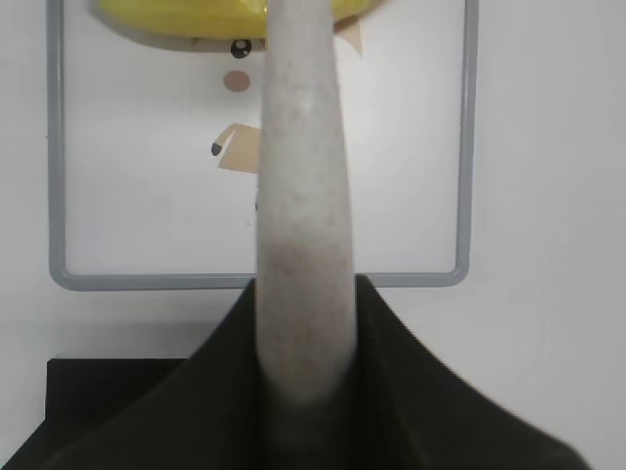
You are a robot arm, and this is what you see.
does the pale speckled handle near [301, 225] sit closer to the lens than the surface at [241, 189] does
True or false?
true
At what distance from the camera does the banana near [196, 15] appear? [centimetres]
Depth: 21.8 cm.
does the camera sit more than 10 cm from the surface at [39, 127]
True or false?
true
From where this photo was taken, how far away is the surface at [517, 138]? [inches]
I'd say 10.8 in.
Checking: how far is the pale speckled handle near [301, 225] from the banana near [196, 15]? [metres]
0.173 m or so.
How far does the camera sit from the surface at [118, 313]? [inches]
It's 10.1 in away.
